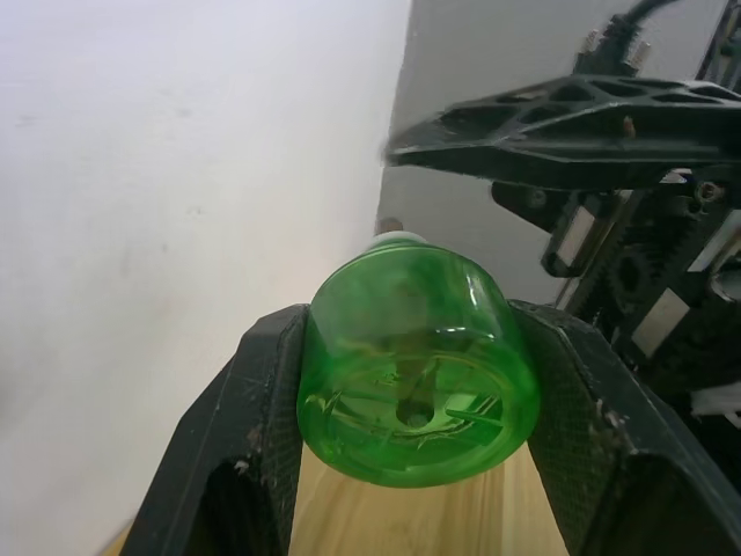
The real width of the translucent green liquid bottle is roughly 4 centimetres.
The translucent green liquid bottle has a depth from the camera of 8 centimetres.
